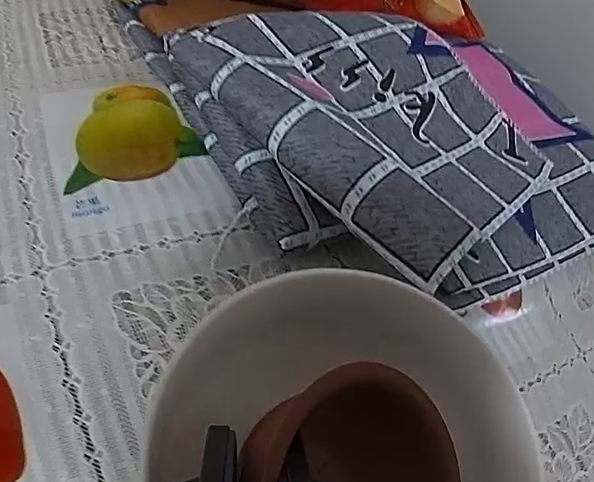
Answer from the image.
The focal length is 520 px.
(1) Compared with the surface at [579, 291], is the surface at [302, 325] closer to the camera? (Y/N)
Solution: Y
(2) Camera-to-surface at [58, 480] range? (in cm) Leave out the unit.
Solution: 14.5
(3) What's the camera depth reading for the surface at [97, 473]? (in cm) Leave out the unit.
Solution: 15.1
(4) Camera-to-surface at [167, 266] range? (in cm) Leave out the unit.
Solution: 21.0
